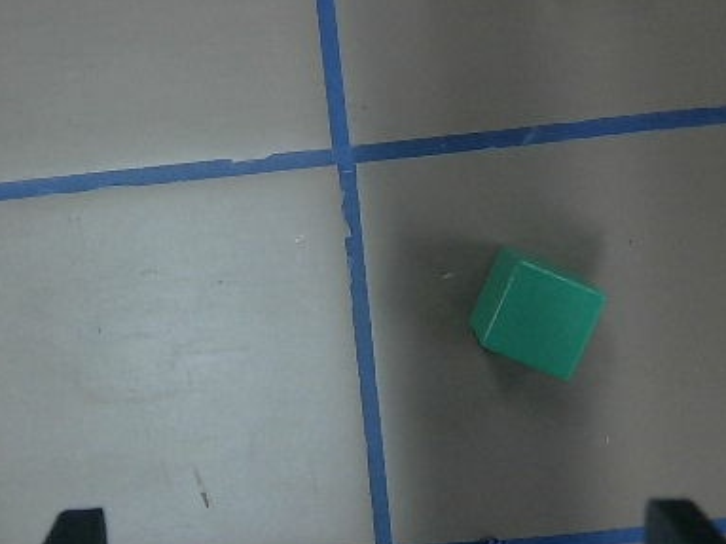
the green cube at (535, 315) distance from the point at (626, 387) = 99 millimeters
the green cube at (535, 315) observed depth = 458 millimeters
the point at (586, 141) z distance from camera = 492 millimeters
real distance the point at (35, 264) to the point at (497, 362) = 272 millimeters
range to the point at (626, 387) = 521 millimeters
